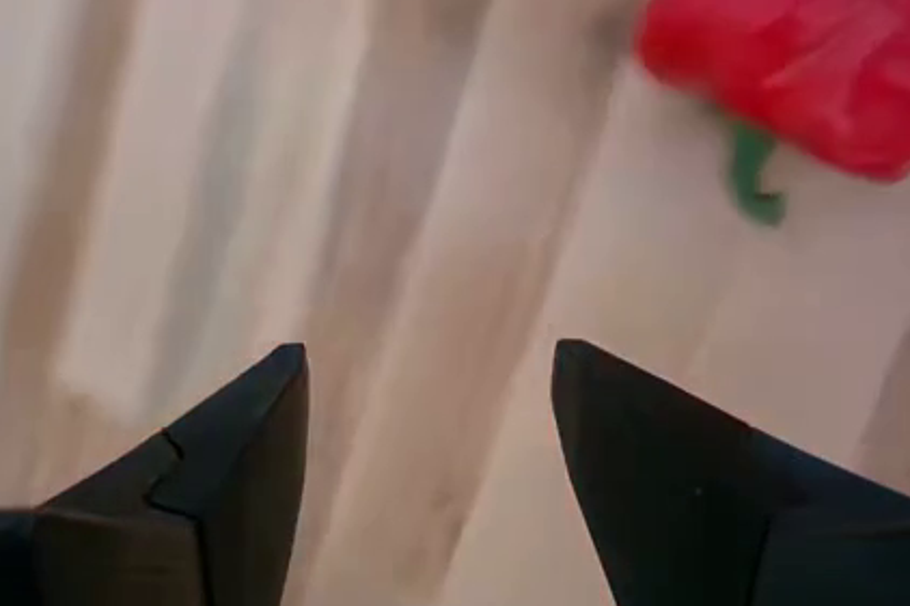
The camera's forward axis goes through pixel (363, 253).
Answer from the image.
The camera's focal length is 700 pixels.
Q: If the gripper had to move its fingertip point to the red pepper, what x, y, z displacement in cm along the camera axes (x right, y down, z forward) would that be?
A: (7.7, -6.4, 1.6)
